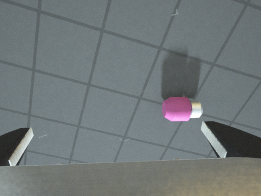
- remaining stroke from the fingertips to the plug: 5.9 cm
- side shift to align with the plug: 6.2 cm right
